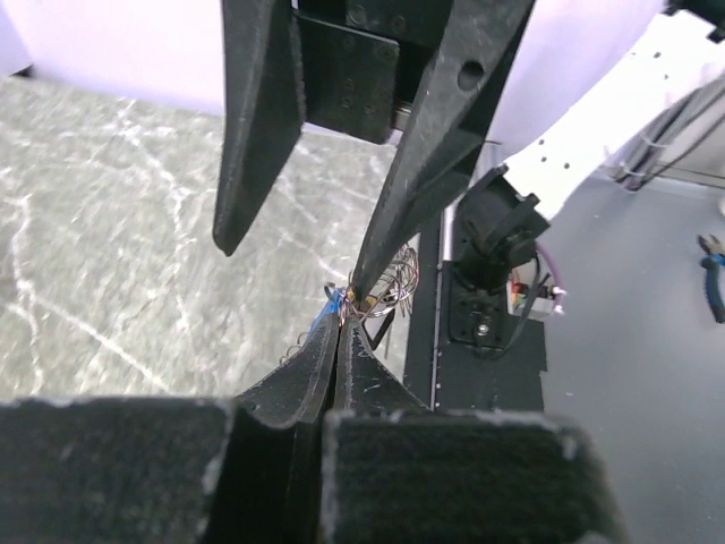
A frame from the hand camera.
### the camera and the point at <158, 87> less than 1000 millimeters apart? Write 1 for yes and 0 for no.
1

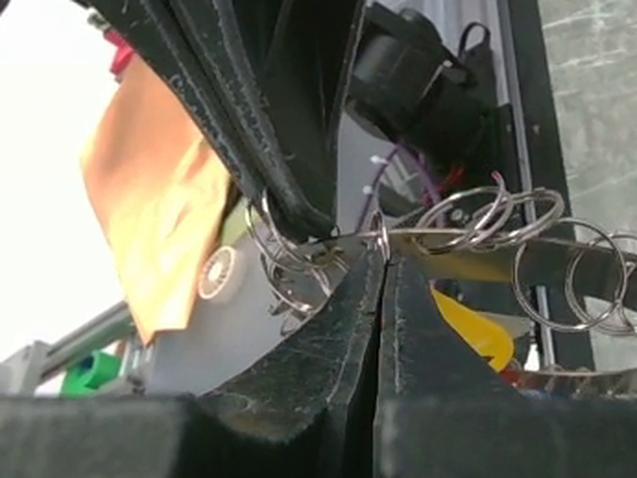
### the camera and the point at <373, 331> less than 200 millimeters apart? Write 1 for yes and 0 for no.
1

